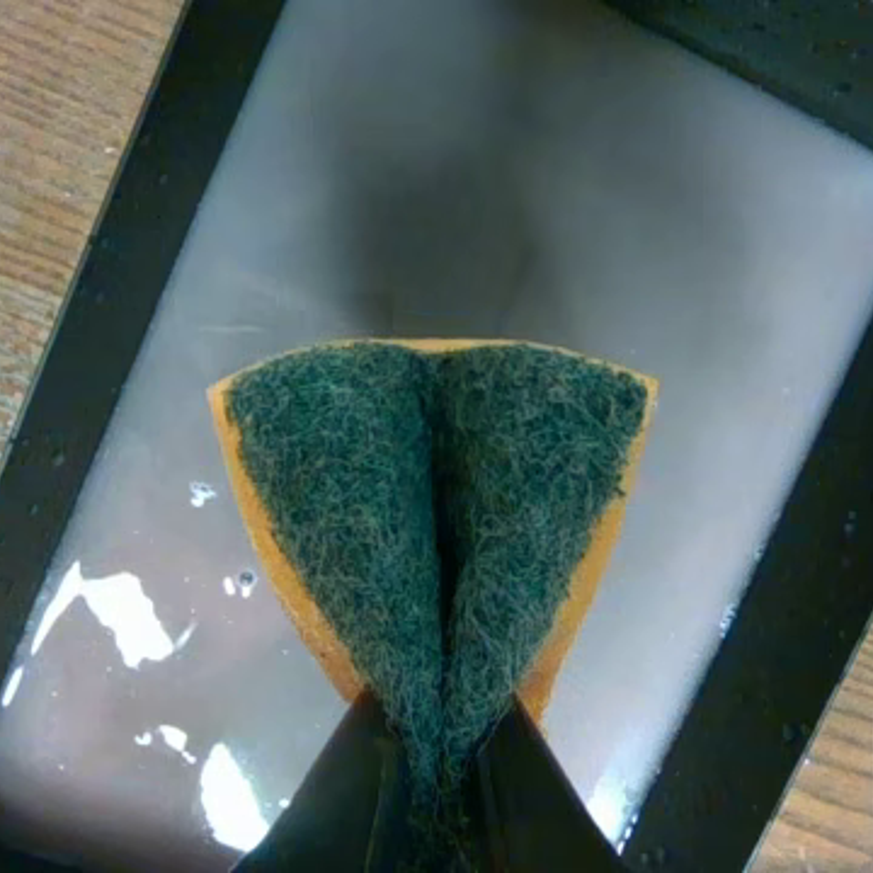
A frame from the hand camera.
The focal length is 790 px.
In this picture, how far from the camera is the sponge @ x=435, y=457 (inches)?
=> About 3.8 in.
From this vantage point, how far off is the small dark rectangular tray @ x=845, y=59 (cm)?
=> About 18.1 cm.
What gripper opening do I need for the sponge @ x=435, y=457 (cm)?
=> About 4.4 cm.
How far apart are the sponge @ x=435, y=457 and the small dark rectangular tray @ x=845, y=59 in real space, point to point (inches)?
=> About 6.1 in.
